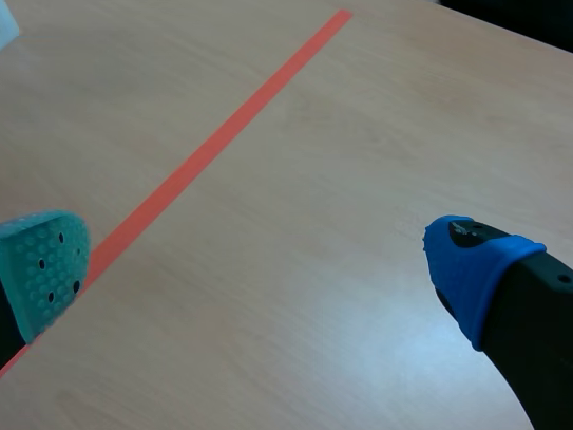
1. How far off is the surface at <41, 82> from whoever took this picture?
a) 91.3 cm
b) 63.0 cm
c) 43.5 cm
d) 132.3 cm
c) 43.5 cm
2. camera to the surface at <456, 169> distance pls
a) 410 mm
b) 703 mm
a) 410 mm
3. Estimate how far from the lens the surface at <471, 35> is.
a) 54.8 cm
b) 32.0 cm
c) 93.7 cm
a) 54.8 cm
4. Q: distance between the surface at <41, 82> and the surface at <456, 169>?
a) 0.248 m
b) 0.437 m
b) 0.437 m
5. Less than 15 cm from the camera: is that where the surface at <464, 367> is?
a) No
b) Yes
a) No
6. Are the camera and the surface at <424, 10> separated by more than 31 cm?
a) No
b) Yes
b) Yes
